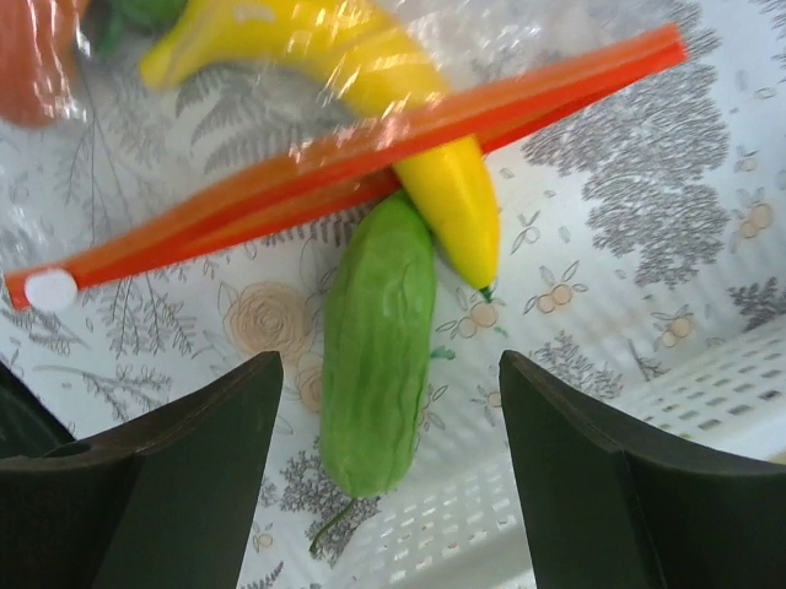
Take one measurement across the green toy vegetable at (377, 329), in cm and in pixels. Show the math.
True span ≈ 12.4 cm
Opposite edges: (364, 496), (388, 198)
Span in the image = sqrt((388 - 364)^2 + (496 - 198)^2) = 299 px
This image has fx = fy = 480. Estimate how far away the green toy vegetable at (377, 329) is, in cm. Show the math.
Depth = focal length * true span / span in the image = 480 * 12.4 / 299 = 19.9 cm
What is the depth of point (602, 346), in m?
0.228
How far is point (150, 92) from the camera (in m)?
0.200
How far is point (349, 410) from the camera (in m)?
0.185
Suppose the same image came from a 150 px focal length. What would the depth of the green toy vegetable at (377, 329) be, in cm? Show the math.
Depth = focal length * true span / span in the image = 150 * 12.4 / 299 = 6.2 cm
